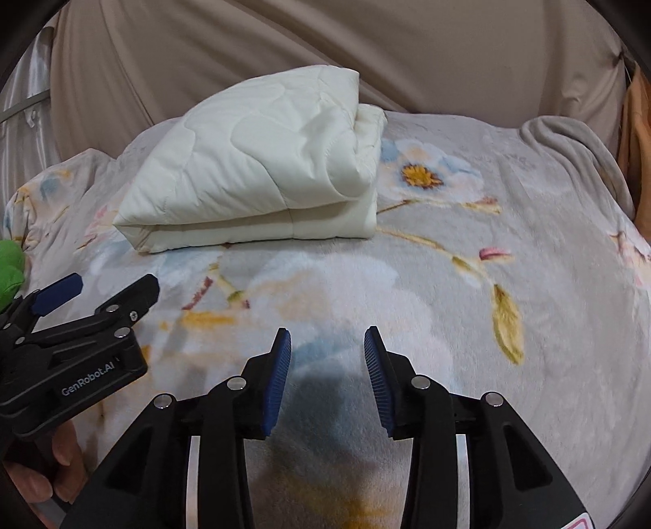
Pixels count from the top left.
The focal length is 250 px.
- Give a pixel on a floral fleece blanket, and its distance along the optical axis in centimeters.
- (468, 285), 17.9 cm
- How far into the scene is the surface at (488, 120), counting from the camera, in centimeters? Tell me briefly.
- It's roughly 42.7 cm from the lens.
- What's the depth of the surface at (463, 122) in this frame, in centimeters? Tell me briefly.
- It's roughly 41.2 cm from the lens.
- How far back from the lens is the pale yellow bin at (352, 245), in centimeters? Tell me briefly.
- I can't see the pale yellow bin here.
